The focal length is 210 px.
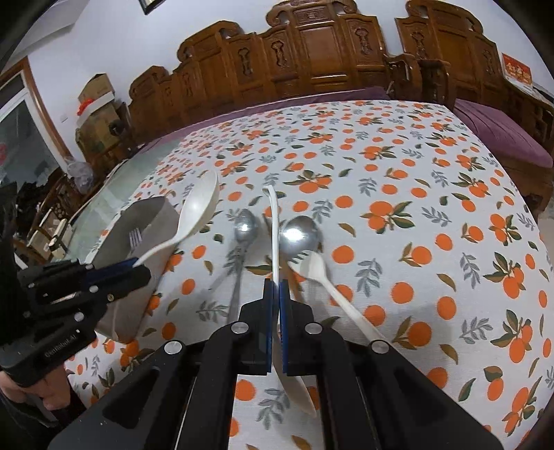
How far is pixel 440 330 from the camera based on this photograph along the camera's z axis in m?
0.120

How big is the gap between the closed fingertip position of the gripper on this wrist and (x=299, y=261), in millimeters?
72

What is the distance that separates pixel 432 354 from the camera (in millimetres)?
110

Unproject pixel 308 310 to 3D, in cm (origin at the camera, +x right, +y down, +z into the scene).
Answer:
(1.5, 3.6, 9.4)

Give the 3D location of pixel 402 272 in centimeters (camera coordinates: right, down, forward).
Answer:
(11.3, 3.5, 16.4)

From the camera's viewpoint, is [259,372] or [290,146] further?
[290,146]

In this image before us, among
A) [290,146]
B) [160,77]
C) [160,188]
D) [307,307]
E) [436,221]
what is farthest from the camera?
[160,77]

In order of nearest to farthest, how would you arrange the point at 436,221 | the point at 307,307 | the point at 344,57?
1. the point at 307,307
2. the point at 436,221
3. the point at 344,57

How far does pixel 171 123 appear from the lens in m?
1.402

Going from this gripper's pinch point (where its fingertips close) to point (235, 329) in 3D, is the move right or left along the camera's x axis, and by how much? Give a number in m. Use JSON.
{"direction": "left", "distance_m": 0.017}

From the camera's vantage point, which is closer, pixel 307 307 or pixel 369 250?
pixel 307 307

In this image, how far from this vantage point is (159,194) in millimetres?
417

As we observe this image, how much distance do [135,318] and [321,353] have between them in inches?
9.27

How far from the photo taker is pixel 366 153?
0.965 feet

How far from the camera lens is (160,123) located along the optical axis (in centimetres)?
142.9

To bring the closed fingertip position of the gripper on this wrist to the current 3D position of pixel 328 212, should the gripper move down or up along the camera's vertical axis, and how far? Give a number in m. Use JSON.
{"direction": "up", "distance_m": 0.061}

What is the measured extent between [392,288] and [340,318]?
0.173 ft

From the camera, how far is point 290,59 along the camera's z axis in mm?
901

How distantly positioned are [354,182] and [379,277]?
0.453 ft

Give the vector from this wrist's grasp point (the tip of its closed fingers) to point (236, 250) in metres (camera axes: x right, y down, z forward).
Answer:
(-0.045, -0.017, 0.110)

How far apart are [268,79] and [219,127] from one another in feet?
2.308

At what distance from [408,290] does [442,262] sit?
4.8 centimetres

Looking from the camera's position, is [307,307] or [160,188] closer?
[307,307]

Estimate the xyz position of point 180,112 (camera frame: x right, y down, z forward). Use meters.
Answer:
(-0.723, -0.927, 1.322)

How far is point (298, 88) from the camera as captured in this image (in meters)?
0.996

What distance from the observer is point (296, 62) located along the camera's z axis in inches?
35.66

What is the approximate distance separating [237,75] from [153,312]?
4.491 ft
